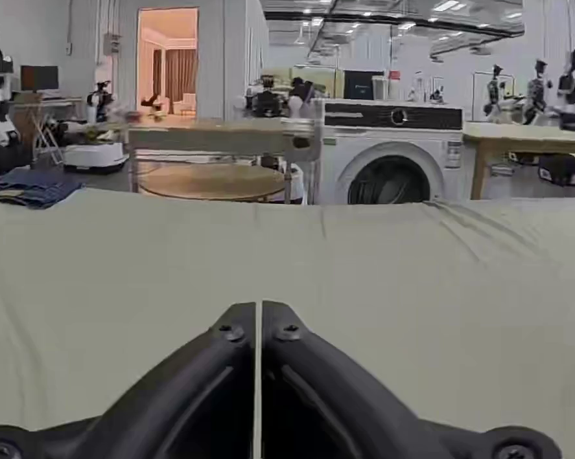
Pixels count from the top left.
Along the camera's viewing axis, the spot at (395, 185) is 146.5 centimetres out.
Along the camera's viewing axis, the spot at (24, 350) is 35.2 centimetres out.
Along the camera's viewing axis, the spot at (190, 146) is 149.2 centimetres out.
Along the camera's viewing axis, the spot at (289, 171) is 168.9 centimetres out.
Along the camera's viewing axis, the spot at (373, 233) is 80.9 centimetres out.
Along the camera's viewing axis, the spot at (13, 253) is 55.4 centimetres out.
